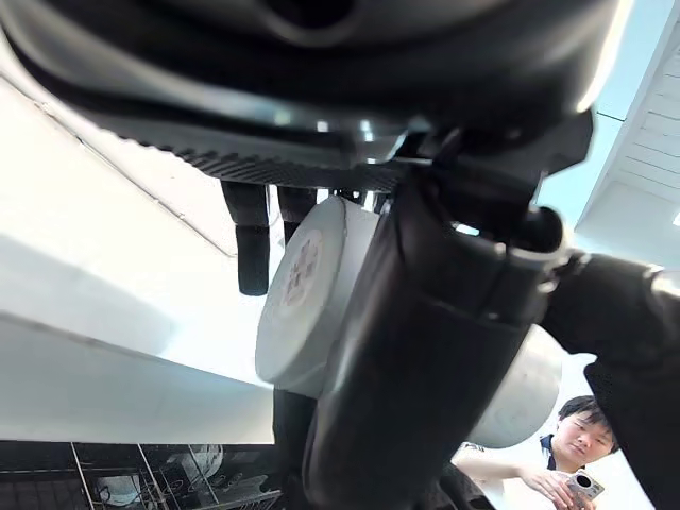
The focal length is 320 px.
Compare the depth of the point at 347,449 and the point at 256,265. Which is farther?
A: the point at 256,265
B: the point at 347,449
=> A
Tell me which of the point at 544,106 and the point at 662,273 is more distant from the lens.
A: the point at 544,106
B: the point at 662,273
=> B
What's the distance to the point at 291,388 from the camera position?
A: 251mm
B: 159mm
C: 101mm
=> C
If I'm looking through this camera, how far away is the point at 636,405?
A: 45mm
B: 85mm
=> B
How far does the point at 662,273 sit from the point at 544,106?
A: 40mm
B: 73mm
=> B
